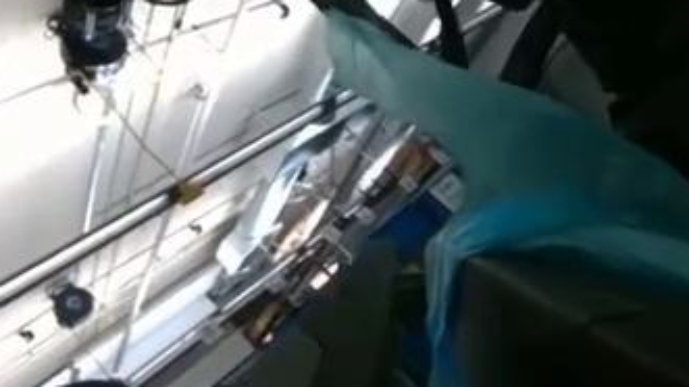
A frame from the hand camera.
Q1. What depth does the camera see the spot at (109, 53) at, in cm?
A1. 310.1 cm

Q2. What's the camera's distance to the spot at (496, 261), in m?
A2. 0.086 m

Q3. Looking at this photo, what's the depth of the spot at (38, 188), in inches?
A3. 149.0 in

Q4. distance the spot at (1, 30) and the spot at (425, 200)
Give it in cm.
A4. 257.9 cm

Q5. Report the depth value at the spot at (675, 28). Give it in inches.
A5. 6.5 in

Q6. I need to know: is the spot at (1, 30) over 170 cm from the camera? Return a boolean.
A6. true

